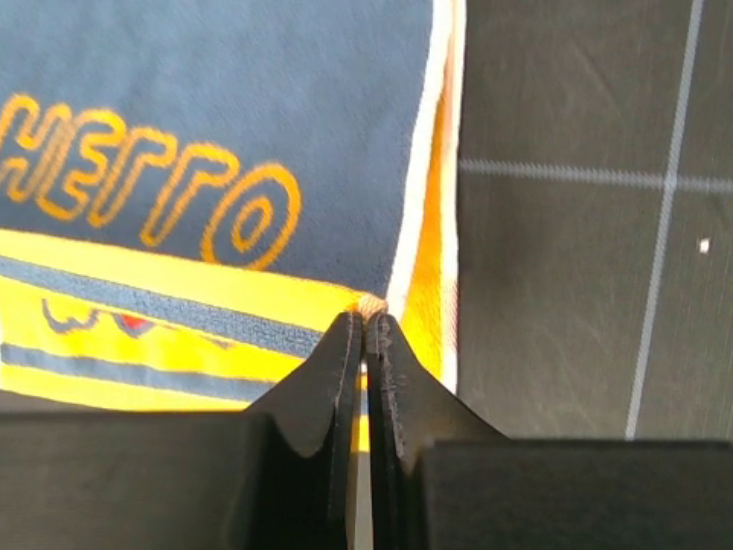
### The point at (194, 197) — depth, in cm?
Approximately 24.2 cm.

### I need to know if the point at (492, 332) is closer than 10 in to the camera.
Yes.

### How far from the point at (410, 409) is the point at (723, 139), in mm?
Approximately 157 mm.

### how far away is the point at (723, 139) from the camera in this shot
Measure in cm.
Approximately 18.5 cm.

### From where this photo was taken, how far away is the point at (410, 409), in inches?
Approximately 3.5 in.

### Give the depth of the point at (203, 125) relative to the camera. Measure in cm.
Approximately 24.0 cm.

